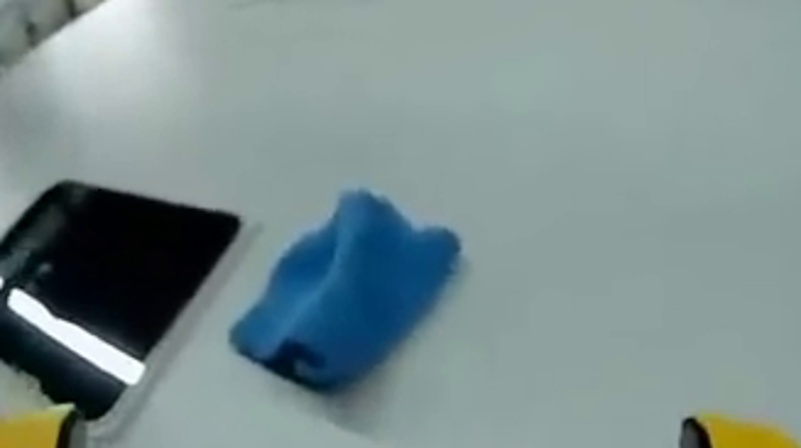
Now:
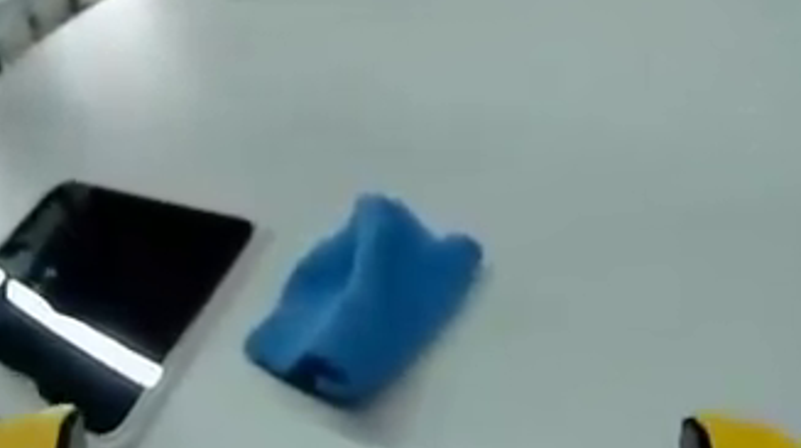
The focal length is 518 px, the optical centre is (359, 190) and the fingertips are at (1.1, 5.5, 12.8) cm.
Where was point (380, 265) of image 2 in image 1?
[360, 257]
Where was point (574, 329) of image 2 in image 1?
[554, 322]
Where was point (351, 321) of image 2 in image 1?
[331, 310]
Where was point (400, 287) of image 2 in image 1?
[379, 278]
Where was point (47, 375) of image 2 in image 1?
[44, 373]
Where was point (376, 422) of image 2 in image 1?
[358, 412]
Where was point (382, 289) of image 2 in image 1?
[361, 280]
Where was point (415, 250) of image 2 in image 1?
[395, 243]
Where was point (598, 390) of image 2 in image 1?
[579, 384]
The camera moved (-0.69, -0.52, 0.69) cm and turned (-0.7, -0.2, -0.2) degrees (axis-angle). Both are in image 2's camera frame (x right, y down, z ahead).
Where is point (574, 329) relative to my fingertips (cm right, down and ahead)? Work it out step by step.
In image 1: (554, 322)
Lens distortion: too large to triangulate
Depth ≈ 21.9 cm
Right of the camera ≈ 9.9 cm
Down from the camera ≈ 6.4 cm
Offset = (right, down, depth) - fingertips = (9.9, 6.4, 21.9) - (1.1, 5.5, 12.8) = (8.8, 0.9, 9.1) cm
If I closed now, would that point be between the fingertips? no
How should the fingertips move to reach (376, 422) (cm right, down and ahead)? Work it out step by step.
In image 1: (358, 412)
Lens distortion: too large to triangulate
Depth ≈ 20.5 cm
Right of the camera ≈ 0.7 cm
Down from the camera ≈ 9.9 cm
Offset = (right, down, depth) - fingertips = (0.7, 9.9, 20.5) - (1.1, 5.5, 12.8) = (-0.4, 4.4, 7.7) cm
If I closed now, would that point be between the fingertips? no
